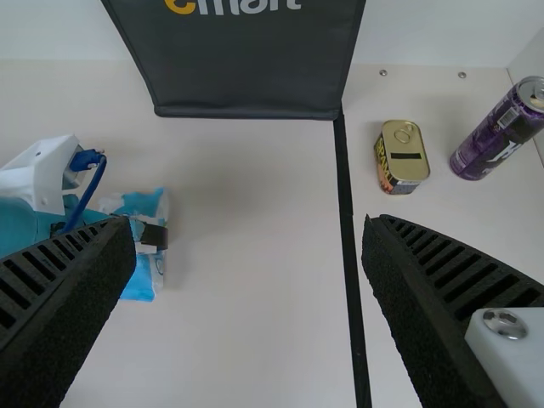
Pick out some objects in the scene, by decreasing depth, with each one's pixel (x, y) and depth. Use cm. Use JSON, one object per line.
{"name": "rectangular metal food can", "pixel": [399, 149], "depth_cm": 47.0}
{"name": "black emart bag", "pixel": [240, 59], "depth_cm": 44.7}
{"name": "blue plastic packet", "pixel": [146, 280], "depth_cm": 39.0}
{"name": "purple beverage can", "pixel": [518, 116], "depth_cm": 37.1}

